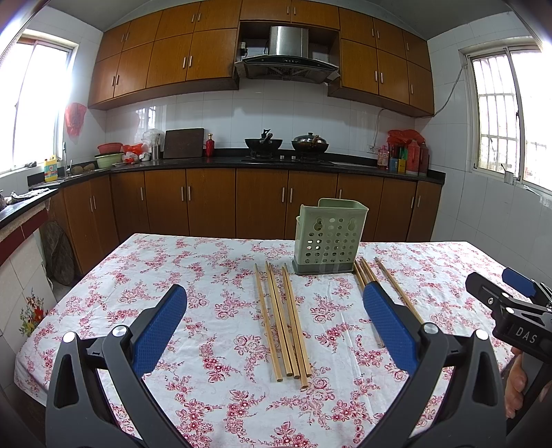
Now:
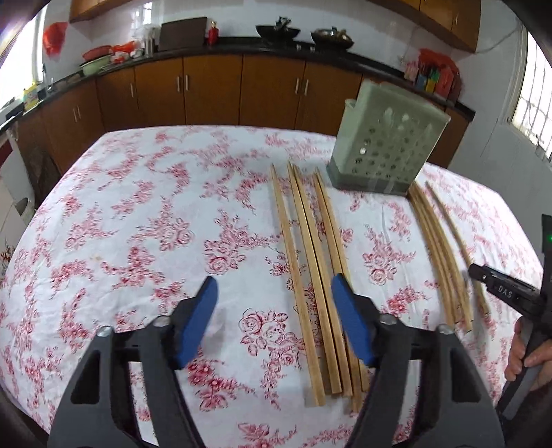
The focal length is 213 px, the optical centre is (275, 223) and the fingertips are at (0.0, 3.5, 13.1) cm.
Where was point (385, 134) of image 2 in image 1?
[321, 234]
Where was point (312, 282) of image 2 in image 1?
[275, 322]
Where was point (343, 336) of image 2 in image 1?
[294, 348]
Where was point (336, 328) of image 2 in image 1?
[289, 344]
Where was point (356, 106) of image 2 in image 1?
[300, 222]
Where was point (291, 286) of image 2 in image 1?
[263, 324]
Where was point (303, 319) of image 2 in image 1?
[269, 339]
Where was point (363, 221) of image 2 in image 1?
[313, 291]
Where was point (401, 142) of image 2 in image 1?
[334, 236]
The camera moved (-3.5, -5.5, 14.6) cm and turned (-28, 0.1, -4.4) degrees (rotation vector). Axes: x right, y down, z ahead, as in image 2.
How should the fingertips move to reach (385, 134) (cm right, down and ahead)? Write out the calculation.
Match in image 1: (321, 234)
Lens distortion: too large to triangulate
Depth by eye ≈ 20.0 cm
Right of the camera ≈ 12.3 cm
Down from the camera ≈ -10.0 cm
Offset = (right, down, depth) - fingertips = (12.3, -10.0, 20.0) - (0.0, 3.5, 13.1) = (12.3, -13.5, 6.9) cm
Is that point where the fingertips would close? no
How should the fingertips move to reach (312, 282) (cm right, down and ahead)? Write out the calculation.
Match in image 1: (275, 322)
Lens distortion: too large to triangulate
Depth by eye ≈ 16.7 cm
Right of the camera ≈ 3.0 cm
Down from the camera ≈ 4.8 cm
Offset = (right, down, depth) - fingertips = (3.0, 4.8, 16.7) - (0.0, 3.5, 13.1) = (3.0, 1.3, 3.6) cm
Is that point where the fingertips would close? no
